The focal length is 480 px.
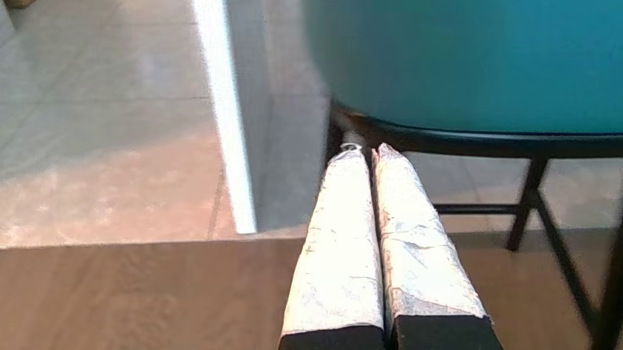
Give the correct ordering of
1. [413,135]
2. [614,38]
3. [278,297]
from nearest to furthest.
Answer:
1. [614,38]
2. [413,135]
3. [278,297]

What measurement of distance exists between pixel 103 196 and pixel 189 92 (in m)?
0.51

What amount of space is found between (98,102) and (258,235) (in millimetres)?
795

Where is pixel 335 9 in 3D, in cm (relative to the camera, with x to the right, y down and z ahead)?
(1.6, -10.9, 32.0)

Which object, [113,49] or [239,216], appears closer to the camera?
[239,216]

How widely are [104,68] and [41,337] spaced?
1.07 m

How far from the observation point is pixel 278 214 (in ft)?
3.54

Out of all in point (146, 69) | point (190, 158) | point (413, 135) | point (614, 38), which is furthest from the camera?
point (146, 69)

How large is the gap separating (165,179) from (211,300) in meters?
0.41

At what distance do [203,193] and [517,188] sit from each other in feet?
2.46

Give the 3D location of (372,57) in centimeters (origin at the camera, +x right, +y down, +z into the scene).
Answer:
(4.1, -7.8, 32.2)

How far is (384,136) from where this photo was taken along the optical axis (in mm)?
380

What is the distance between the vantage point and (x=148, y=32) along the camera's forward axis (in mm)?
1896

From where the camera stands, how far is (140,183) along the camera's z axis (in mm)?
1186

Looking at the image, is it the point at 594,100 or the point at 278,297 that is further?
the point at 278,297

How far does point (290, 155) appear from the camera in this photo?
1.24 meters

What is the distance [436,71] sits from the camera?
314 mm

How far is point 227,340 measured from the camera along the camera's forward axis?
2.753ft

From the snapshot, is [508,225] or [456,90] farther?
[508,225]

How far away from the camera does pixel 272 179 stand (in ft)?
3.85

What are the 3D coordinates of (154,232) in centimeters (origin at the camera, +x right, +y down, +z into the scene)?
(-34.2, 12.6, 105.0)

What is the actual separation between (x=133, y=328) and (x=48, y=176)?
1.806 ft

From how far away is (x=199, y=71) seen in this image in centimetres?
164.0
